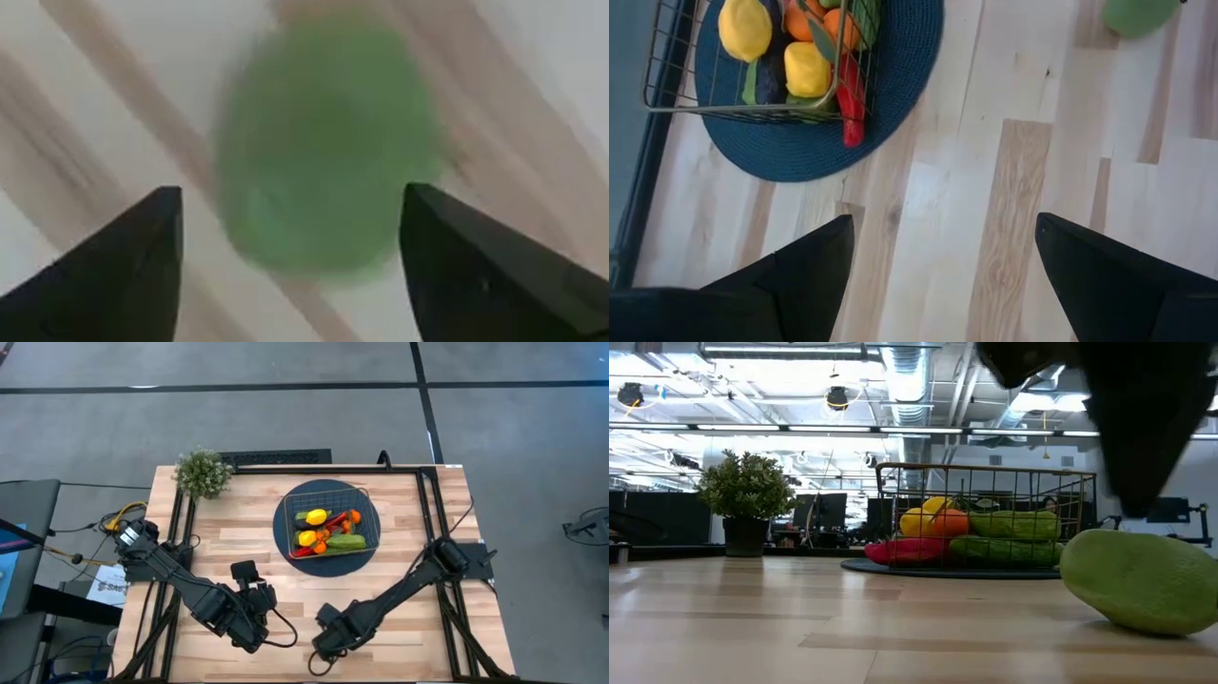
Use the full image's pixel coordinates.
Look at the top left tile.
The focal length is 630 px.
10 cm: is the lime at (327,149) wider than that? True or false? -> false
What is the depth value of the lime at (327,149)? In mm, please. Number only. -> 164
